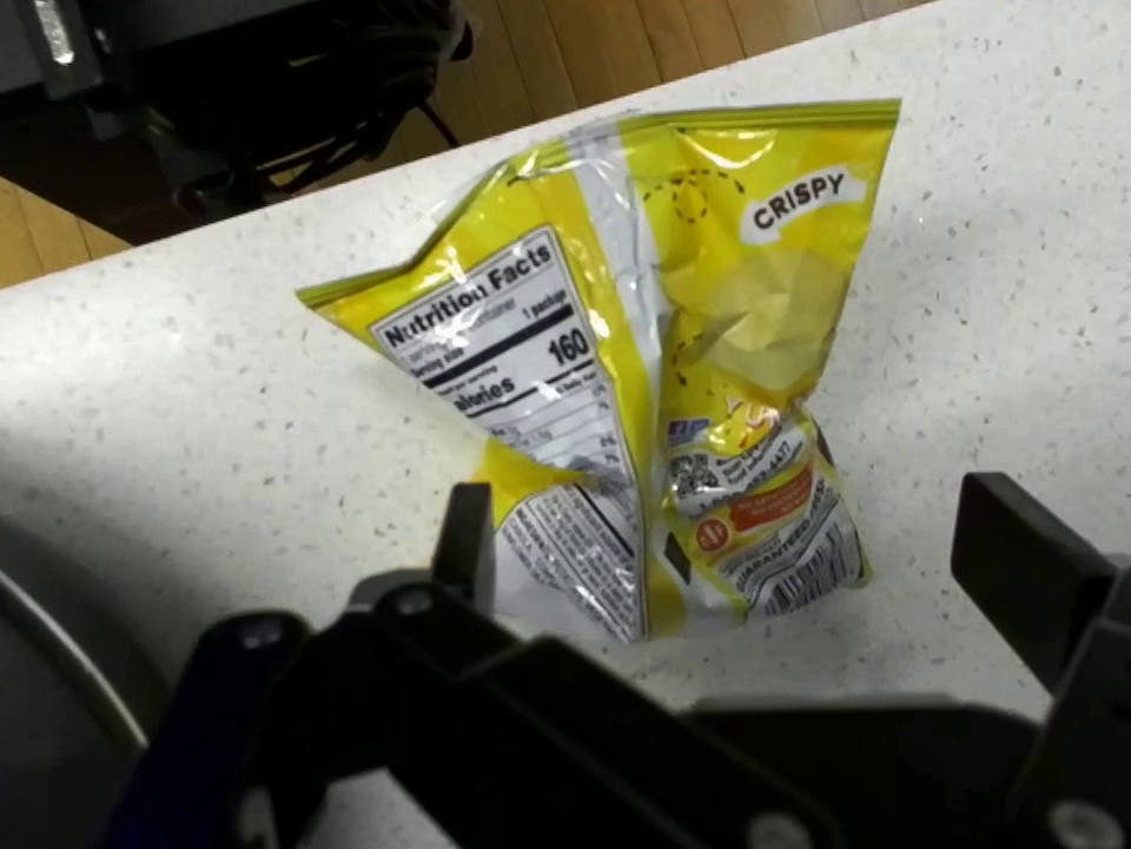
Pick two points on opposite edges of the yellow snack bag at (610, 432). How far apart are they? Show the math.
Physical size ≈ 11.1 cm
Opposite edges: (594, 123), (622, 640)
Size in pixels = sqrt((622 - 594)^2 + (640 - 123)^2) = 518 px
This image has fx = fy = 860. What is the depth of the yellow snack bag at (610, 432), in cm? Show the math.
Depth = focal length * physical size / size in pixels = 860 * 11.1 / 518 = 18.4 cm
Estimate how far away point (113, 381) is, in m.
0.236
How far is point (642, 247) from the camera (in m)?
0.172
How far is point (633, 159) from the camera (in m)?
0.173
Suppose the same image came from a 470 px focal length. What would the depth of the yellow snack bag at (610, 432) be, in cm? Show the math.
Depth = focal length * physical size / size in pixels = 470 * 11.1 / 518 = 10.1 cm
